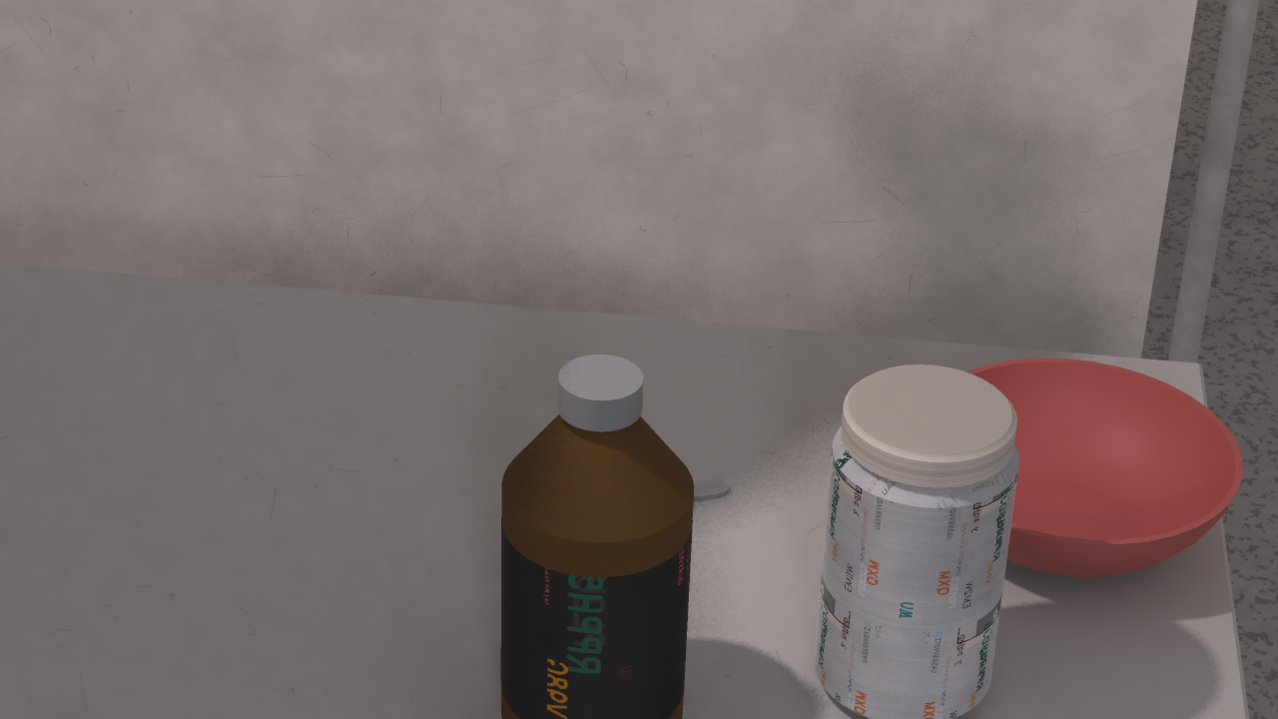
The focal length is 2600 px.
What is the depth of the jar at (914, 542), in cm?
95.2
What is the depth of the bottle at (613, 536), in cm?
93.1
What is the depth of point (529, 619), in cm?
94.2
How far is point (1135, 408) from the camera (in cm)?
113.7
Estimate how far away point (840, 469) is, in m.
0.953
